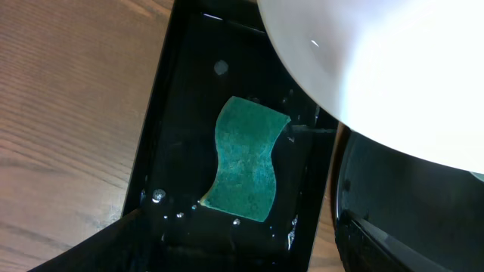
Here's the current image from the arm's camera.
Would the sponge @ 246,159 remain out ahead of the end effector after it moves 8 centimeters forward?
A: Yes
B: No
A: Yes
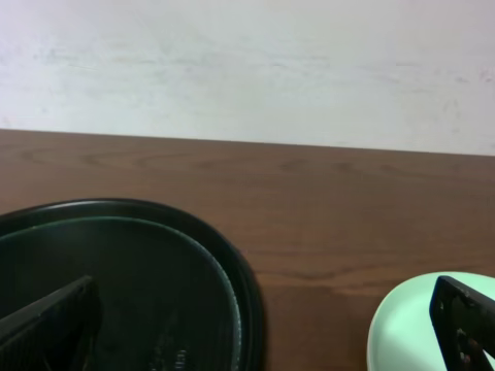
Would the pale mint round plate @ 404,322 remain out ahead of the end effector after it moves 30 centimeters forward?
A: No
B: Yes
A: No
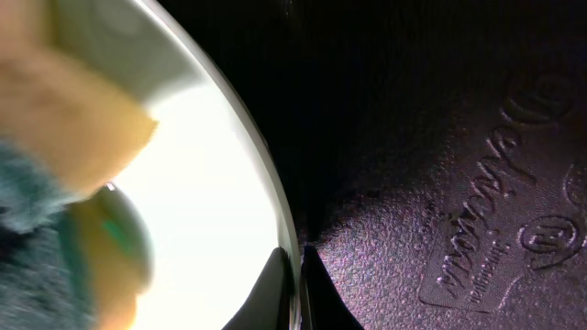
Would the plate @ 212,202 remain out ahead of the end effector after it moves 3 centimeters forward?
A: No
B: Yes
A: No
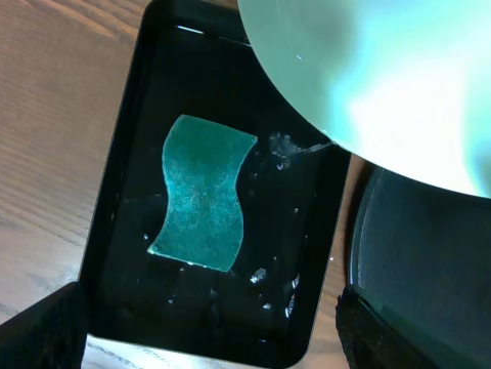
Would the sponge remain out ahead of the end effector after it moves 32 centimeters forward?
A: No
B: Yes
A: No
